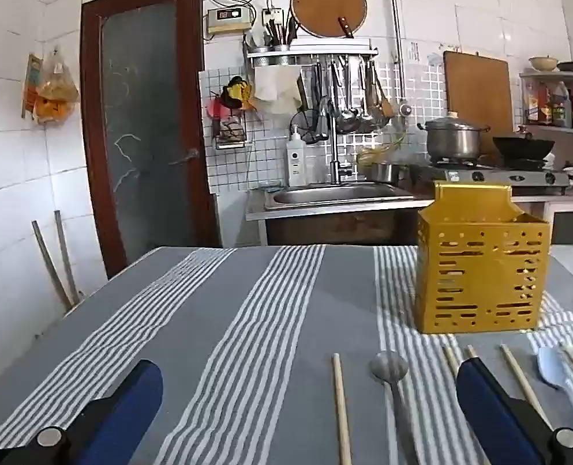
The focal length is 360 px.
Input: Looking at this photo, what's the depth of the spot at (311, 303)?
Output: 0.463 meters
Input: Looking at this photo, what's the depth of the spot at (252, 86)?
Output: 1.432 meters
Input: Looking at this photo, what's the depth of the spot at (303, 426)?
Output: 0.253 meters
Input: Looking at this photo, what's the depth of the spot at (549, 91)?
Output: 1.524 meters
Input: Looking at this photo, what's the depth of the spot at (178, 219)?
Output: 1.705 meters
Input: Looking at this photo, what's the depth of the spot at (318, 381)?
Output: 0.309 meters
